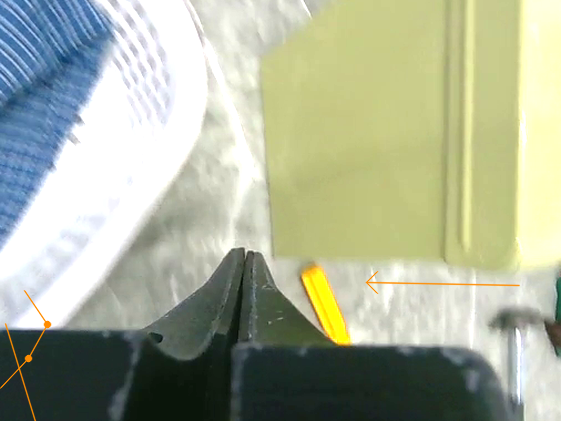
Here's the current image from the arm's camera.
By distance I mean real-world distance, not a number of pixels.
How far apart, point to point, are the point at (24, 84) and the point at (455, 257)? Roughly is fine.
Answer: 22 cm
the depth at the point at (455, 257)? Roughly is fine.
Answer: 18 cm
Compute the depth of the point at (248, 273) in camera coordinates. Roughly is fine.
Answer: 12 cm
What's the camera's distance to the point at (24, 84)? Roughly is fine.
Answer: 22 cm
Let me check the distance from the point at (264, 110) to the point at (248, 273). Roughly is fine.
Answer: 22 cm
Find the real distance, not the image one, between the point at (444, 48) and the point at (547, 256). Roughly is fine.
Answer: 9 cm
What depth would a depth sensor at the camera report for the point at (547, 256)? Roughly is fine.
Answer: 17 cm
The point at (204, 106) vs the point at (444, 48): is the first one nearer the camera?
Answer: No
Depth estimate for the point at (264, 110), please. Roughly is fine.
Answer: 32 cm
